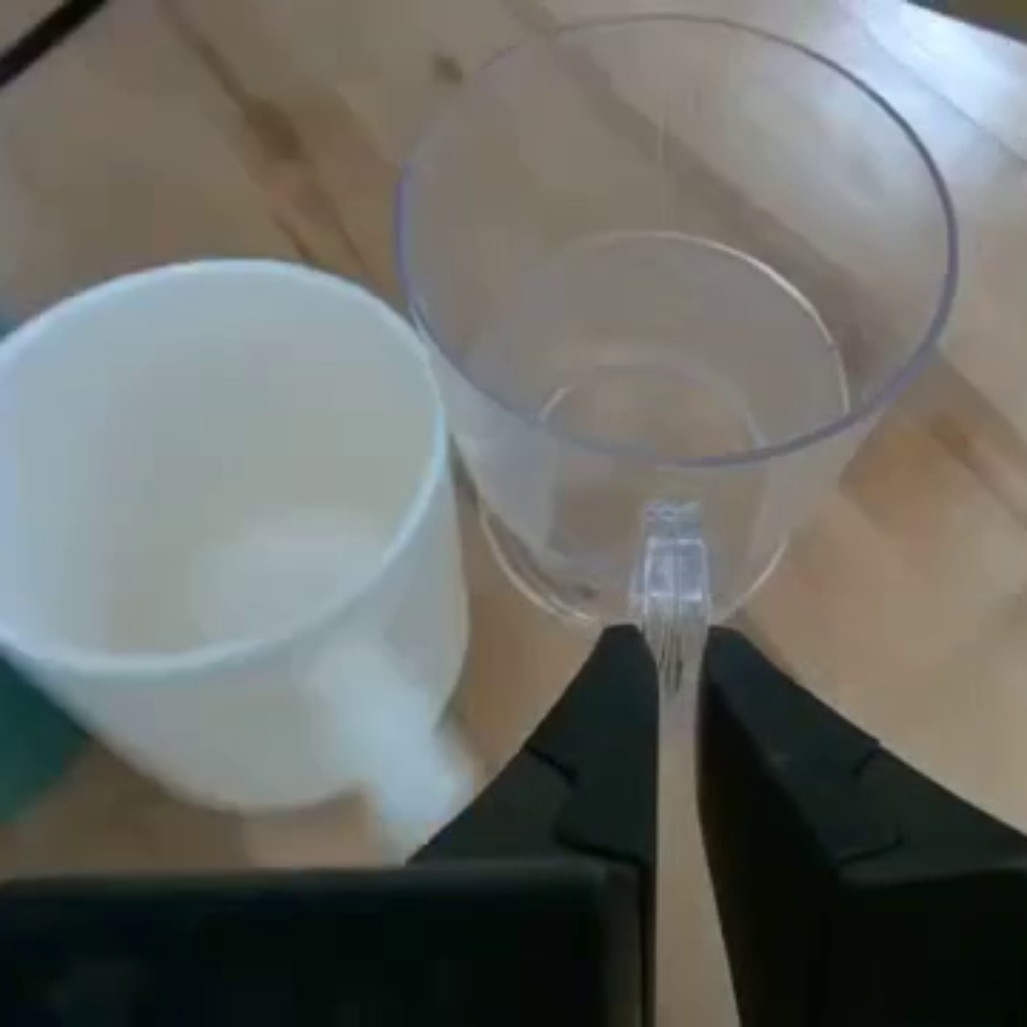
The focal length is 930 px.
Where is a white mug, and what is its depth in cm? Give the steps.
Position in the image: (186, 543)
Opposite edges: (177, 267), (195, 800)
Size in pixels = √((195 − 177)² + (800 − 267)²) = 533 px
Physical size ≈ 11.3 cm
Depth = focal length × physical size / size in pixels = 930 × 11.3 / 533 = 19.7 cm
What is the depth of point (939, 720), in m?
0.229
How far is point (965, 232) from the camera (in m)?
0.306
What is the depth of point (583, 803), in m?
0.065
